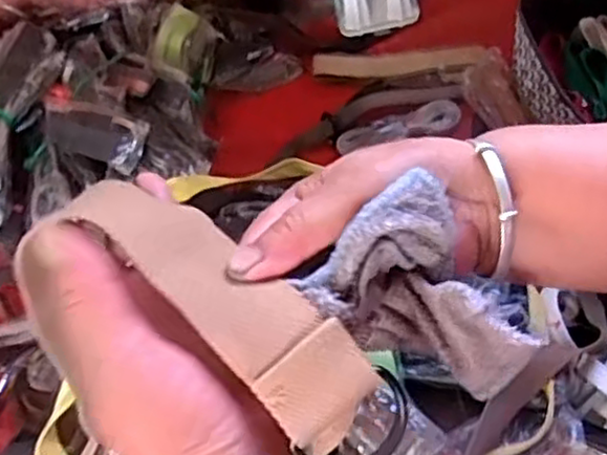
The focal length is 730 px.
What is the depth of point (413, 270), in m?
0.258
